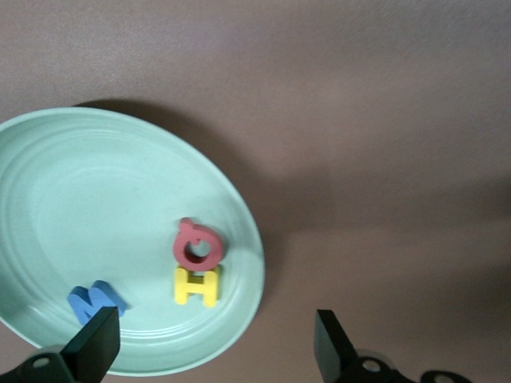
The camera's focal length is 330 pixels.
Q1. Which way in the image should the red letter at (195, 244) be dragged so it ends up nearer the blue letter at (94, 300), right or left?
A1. left

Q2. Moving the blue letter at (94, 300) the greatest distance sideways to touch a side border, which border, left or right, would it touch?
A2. right

